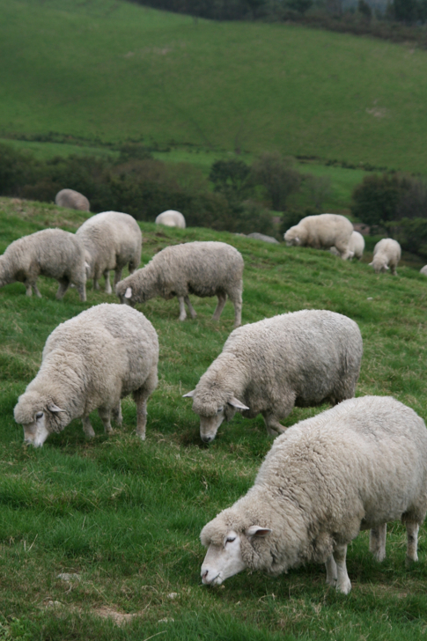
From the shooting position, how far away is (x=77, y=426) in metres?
8.65

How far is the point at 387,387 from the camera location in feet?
39.8

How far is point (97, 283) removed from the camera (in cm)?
1549

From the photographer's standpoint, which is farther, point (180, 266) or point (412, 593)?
point (180, 266)

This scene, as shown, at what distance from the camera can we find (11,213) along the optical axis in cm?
1986

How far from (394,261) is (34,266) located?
653 inches

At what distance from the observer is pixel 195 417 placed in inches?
371

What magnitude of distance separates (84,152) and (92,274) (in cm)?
6224

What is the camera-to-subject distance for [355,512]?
5889 mm

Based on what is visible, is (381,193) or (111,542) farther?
(381,193)

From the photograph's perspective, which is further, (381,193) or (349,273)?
(381,193)

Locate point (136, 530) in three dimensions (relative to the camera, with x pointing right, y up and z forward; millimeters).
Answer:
(-676, -1849, 6127)

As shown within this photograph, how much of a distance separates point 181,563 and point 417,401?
21.6 feet

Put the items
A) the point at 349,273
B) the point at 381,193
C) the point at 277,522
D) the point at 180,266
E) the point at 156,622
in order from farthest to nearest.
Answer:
the point at 381,193 → the point at 349,273 → the point at 180,266 → the point at 277,522 → the point at 156,622

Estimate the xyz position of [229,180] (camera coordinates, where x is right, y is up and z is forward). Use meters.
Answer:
(1.64, 14.59, 72.57)

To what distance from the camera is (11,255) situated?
43.7 feet

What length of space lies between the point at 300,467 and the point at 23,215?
52.8 feet

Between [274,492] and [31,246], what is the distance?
9000 millimetres

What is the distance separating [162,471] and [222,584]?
191 cm

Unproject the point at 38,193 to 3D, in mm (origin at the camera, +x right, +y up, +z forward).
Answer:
(-12252, 8901, 48069)

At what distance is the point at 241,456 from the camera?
28.2 ft

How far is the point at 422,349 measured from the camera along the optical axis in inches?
571

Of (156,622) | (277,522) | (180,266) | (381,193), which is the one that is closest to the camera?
(156,622)
